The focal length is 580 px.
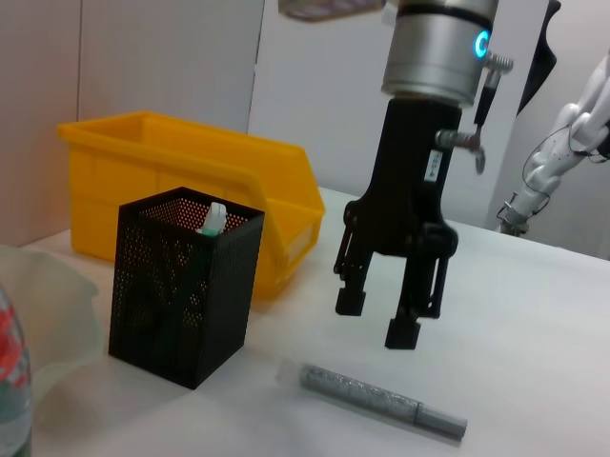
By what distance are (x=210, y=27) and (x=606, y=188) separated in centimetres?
215.9

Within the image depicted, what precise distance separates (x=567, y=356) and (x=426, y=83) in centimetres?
31.9

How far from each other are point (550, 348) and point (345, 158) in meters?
0.49

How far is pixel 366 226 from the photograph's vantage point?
13.76 inches

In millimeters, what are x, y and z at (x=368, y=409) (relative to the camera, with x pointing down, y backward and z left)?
(121, -395, -47)

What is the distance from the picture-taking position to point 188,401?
37.3 cm

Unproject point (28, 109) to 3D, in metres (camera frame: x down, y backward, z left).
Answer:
(-0.105, -0.510, 0.235)

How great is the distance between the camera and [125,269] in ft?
1.24

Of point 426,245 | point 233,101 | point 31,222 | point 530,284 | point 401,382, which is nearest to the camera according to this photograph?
point 426,245

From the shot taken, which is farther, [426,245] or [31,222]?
[31,222]

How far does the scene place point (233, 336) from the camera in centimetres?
42.2

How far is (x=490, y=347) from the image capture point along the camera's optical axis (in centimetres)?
50.7

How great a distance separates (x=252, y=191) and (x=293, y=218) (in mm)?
132

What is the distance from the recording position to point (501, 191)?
2663mm

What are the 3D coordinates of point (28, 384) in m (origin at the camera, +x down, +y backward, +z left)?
(0.057, -0.216, 0.100)

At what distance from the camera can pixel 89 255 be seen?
0.55 metres

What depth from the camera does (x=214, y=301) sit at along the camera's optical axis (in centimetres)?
37.2

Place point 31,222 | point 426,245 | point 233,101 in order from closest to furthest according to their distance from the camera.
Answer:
point 426,245, point 31,222, point 233,101

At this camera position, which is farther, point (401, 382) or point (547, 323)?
point (547, 323)

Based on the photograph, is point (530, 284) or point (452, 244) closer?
point (452, 244)

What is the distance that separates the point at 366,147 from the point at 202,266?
23.74 inches

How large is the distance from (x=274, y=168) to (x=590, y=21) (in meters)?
2.23

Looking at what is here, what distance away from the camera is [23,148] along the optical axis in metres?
0.52
